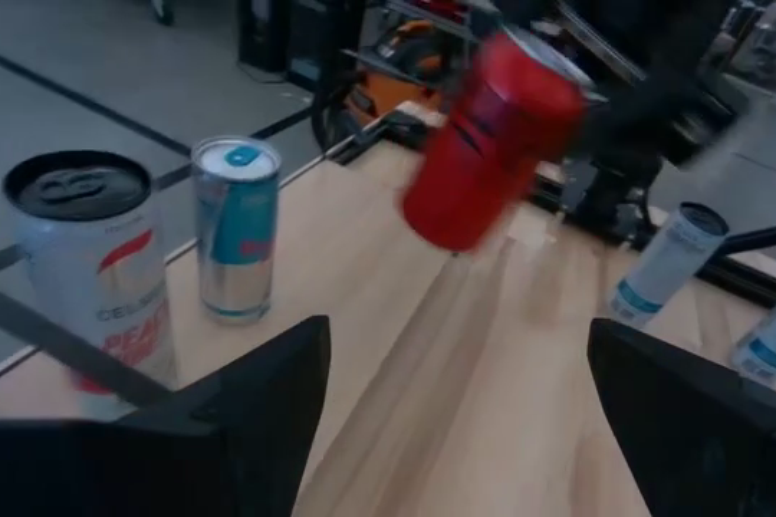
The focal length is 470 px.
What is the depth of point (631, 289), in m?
0.55
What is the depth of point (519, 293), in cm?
56.1
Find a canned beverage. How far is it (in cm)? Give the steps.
Pixel: (236, 162)
Opposite edges: (197, 229), (275, 229)
Size in the image = 275 - 197 = 78 px
Real size ≈ 4.8 cm
Distance from the camera = focal length × real size / size in the image = 470 × 4.8 / 78 = 28.9 cm
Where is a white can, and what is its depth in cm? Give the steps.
Pixel: (687, 241)
Opposite edges: (646, 249), (684, 283)
Size in the image = √((684 - 646)² + (283 - 249)²) = 51 px
Real size ≈ 5.5 cm
Distance from the camera = focal length × real size / size in the image = 470 × 5.5 / 51 = 50.7 cm
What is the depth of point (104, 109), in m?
2.08
